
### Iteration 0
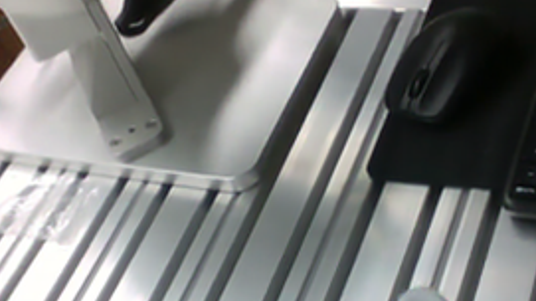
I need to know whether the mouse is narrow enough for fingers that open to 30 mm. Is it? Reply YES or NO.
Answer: NO.
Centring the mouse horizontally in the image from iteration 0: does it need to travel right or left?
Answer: left

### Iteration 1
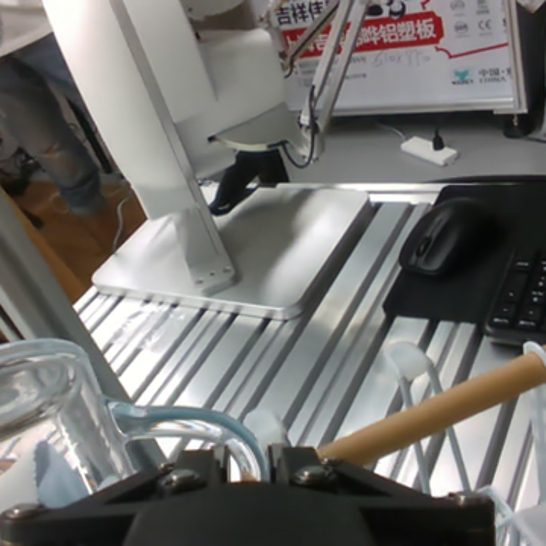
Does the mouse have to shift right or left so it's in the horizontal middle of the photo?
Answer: left
